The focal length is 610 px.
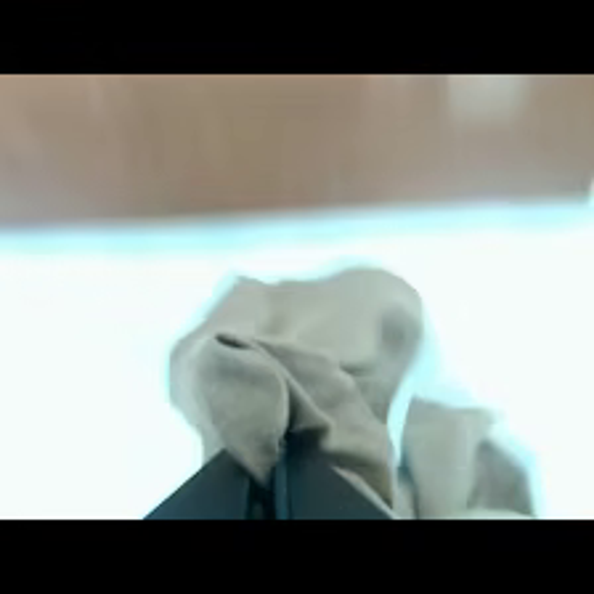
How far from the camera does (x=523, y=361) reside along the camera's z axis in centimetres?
45.3

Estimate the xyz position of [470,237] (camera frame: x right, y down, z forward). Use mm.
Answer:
(170, -74, 486)

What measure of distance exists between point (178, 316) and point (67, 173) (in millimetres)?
161

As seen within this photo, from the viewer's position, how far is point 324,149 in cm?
51.1

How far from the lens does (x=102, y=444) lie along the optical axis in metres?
0.470

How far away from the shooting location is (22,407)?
481mm

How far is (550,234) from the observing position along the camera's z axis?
1.577 feet

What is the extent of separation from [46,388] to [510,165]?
16.40 inches

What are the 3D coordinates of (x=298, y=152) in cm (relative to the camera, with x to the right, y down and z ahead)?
(3.4, -15.0, 51.2)

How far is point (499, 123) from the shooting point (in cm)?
50.4

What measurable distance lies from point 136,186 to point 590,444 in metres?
0.405

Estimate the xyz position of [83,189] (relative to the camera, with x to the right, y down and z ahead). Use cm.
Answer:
(-15.0, -12.1, 52.4)

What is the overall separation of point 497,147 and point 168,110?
275mm

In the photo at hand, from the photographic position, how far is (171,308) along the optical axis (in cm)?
49.4

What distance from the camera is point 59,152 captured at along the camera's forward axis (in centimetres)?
51.8

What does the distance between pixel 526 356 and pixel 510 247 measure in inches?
3.50

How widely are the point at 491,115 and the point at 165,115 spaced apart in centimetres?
27.2

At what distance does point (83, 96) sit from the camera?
50.9cm
